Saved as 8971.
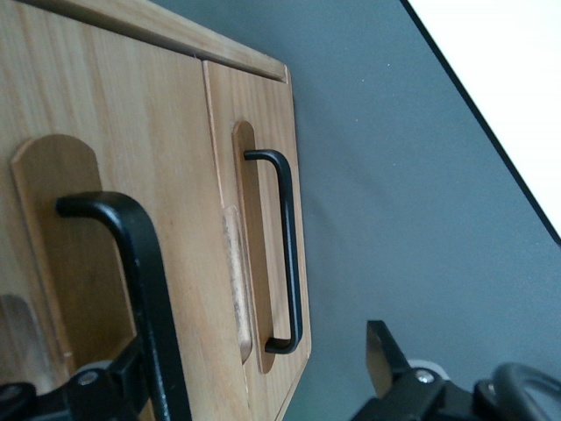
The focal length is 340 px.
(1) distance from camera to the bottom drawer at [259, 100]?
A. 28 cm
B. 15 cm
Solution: A. 28 cm
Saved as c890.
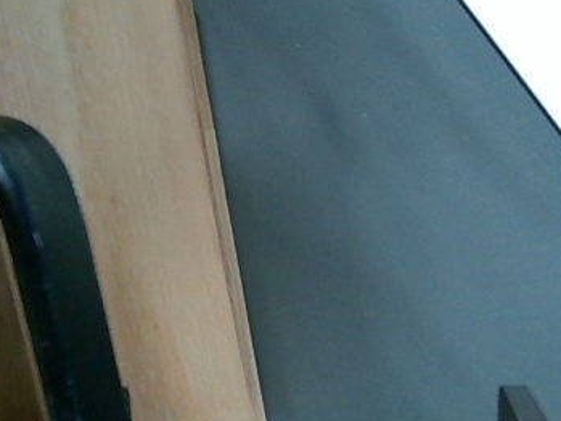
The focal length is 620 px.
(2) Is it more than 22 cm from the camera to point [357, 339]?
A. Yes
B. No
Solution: A. Yes
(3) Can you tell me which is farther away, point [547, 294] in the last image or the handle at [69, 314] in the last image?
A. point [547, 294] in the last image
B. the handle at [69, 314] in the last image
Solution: A. point [547, 294] in the last image
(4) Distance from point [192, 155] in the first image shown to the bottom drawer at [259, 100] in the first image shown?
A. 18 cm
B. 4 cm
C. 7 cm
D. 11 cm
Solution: D. 11 cm
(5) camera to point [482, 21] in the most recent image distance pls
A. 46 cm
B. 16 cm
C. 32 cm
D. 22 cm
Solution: C. 32 cm
